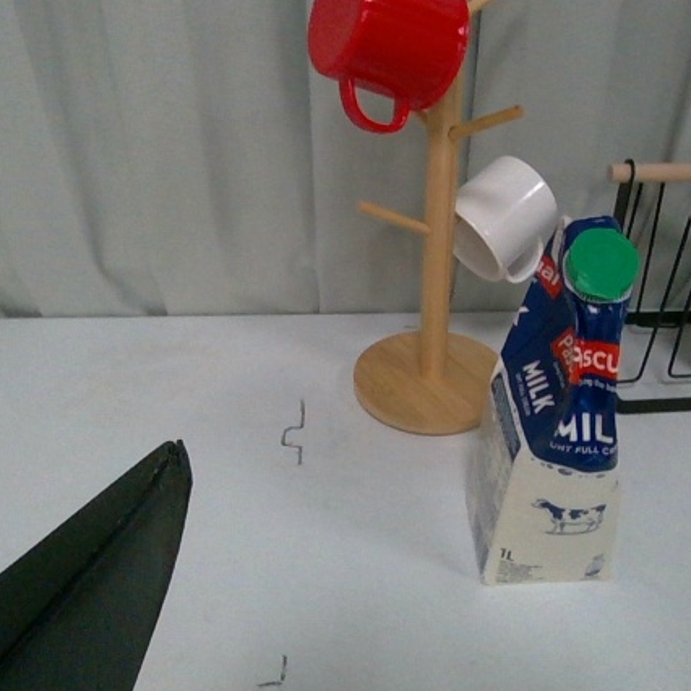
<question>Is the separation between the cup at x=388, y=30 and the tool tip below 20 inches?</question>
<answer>yep</answer>
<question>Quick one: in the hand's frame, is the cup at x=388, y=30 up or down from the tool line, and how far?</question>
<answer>1.1 inches up</answer>
